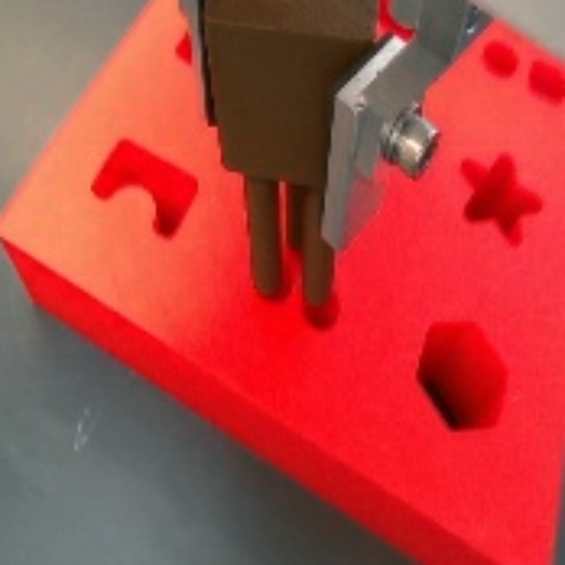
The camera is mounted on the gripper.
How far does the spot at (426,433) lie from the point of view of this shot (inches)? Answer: I'd say 7.4 inches.
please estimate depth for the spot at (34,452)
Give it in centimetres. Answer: Its depth is about 22.0 centimetres.
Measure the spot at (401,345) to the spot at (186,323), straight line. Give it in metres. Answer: I'd say 0.083 metres.
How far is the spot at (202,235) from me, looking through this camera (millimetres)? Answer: Looks like 210 millimetres.
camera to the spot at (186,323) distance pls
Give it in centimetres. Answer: Maybe 19.5 centimetres.
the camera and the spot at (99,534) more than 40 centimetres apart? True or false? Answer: false
